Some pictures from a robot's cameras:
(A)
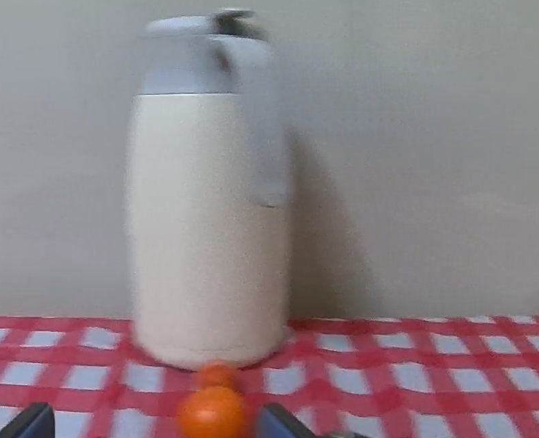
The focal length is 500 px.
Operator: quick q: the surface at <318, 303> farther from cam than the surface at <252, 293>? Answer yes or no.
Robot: Yes.
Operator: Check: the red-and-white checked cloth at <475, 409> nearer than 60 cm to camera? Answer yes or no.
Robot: Yes.
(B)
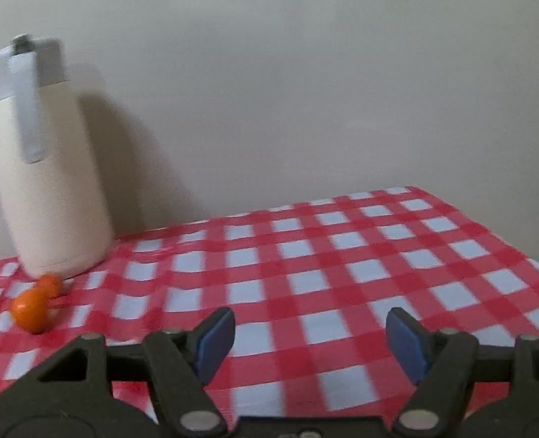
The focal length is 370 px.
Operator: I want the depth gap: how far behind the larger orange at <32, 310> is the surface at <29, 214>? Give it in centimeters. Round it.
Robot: 6
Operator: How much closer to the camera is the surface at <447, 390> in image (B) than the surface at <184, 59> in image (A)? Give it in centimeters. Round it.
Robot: 27
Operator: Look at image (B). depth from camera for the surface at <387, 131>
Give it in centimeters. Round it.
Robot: 52
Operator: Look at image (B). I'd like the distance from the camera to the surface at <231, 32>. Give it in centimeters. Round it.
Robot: 44
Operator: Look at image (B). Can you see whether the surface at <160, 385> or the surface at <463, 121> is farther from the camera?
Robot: surface at <463, 121>
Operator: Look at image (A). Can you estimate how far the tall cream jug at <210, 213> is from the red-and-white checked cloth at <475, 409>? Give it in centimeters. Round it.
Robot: 25
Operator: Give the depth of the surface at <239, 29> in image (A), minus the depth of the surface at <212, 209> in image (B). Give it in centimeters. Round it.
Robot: -19
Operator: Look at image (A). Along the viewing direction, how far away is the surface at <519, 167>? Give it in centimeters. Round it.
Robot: 51
